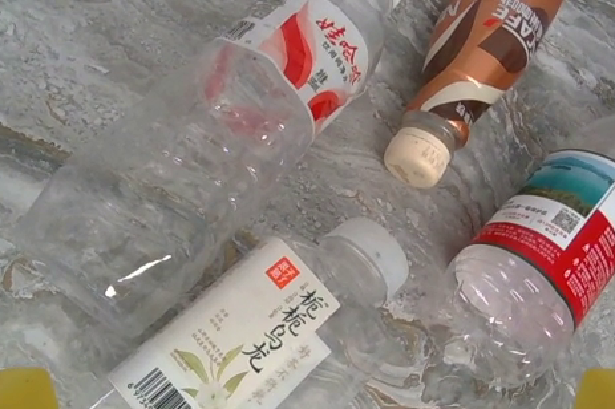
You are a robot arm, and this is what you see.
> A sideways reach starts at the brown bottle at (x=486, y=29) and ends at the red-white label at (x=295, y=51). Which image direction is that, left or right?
left
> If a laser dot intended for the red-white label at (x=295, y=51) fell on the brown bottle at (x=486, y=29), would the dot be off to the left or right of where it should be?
right
